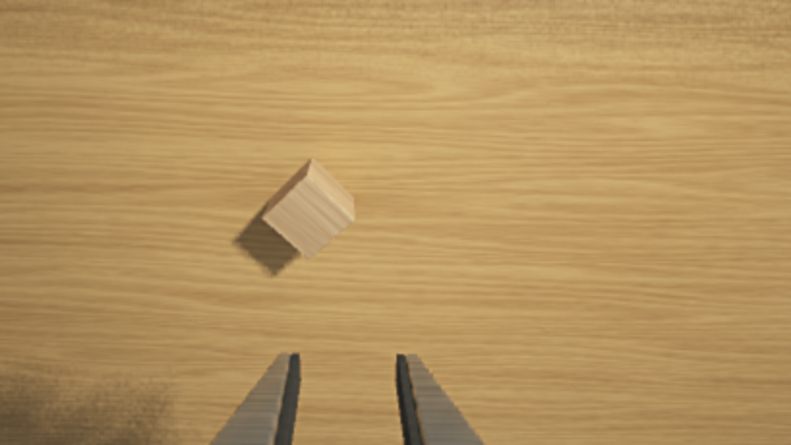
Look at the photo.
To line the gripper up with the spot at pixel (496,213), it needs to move 11 cm to the right.
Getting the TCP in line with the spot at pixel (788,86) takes 29 cm to the right and 5 cm up.
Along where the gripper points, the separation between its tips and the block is 16 cm.
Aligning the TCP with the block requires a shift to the left.
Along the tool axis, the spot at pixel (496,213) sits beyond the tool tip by 20 cm.
